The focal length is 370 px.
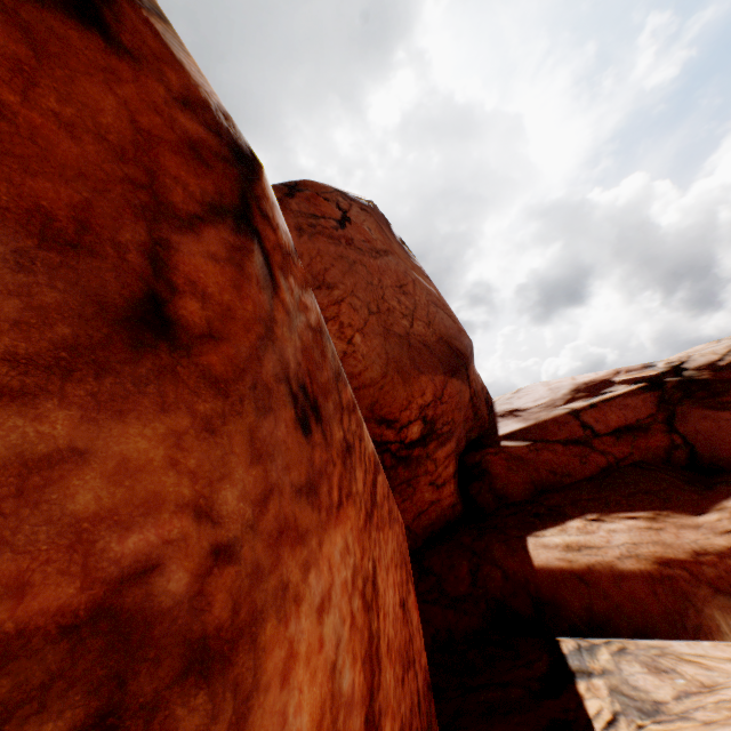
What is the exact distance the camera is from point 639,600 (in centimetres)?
708

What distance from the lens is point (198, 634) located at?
3.88 feet

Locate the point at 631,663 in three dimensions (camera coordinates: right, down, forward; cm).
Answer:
(400, 449, 551)

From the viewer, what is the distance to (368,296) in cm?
977

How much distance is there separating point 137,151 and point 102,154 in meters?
0.17

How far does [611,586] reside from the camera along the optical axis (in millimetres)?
7387

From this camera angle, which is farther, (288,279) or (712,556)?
(712,556)

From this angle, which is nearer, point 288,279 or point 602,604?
point 288,279

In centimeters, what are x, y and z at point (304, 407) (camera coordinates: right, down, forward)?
(-37, 25, 221)

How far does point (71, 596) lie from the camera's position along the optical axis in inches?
37.5

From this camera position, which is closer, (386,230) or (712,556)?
(712,556)

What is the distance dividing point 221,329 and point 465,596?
891 centimetres

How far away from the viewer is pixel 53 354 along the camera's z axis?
1.06 metres

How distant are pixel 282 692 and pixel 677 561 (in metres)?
9.35

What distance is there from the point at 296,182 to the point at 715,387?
14.5 m

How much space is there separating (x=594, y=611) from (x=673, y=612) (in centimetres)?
131

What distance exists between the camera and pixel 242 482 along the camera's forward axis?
4.90 ft

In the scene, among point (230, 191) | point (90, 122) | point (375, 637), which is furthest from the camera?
point (375, 637)

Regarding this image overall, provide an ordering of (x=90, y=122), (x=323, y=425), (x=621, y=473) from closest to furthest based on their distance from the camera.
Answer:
(x=90, y=122), (x=323, y=425), (x=621, y=473)

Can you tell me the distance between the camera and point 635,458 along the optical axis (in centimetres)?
1105

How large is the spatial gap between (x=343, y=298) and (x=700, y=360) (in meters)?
12.9

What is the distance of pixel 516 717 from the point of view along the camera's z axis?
4766 millimetres

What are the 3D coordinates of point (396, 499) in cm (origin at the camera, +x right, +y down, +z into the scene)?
(86, 365, 995)
